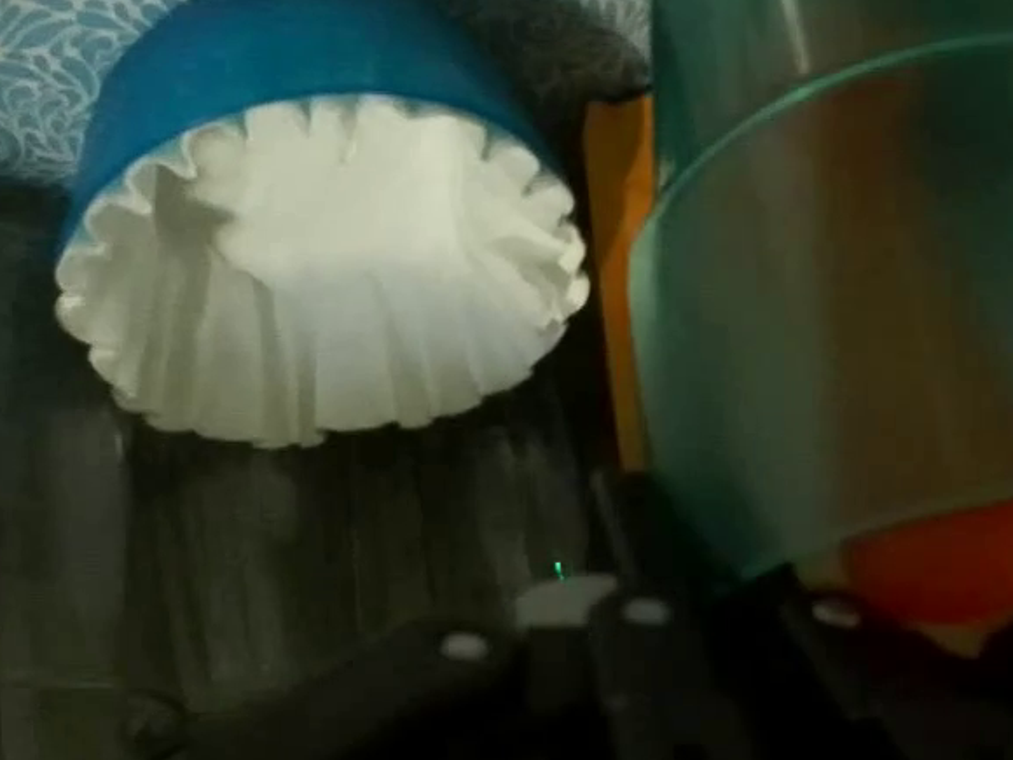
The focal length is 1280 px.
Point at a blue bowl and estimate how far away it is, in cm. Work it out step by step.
Pixel: (308, 32)
Opposite edges: (89, 124), (483, 56)
Apparent size = sqrt((483 - 89)^2 + (124 - 56)^2) = 400 px
Actual size ≈ 8.5 cm
Depth = focal length * actual size / apparent size = 1280 * 8.5 / 400 = 27.2 cm
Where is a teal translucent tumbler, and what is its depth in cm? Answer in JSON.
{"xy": [984, 306], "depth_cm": 13.4}
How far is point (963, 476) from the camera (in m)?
0.13
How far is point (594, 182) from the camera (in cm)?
31.8
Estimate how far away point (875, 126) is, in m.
0.15
